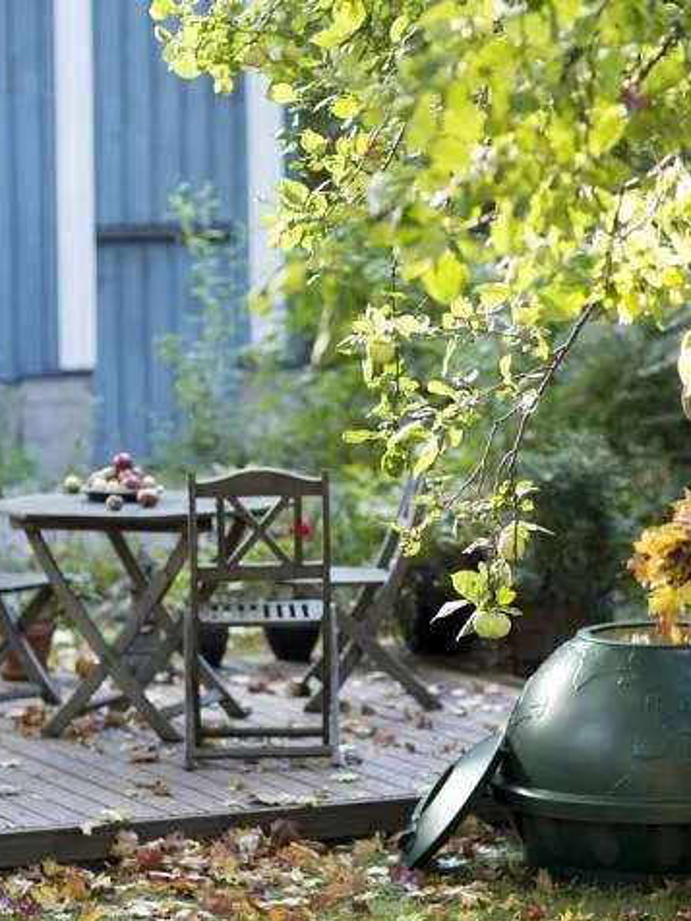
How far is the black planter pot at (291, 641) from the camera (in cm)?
1033.6
